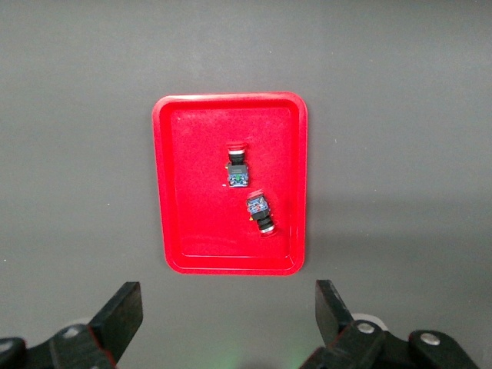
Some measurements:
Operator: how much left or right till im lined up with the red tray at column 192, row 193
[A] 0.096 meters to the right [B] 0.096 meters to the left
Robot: [B] 0.096 meters to the left
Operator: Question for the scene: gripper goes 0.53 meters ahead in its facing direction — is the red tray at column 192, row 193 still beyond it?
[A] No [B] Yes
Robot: [A] No
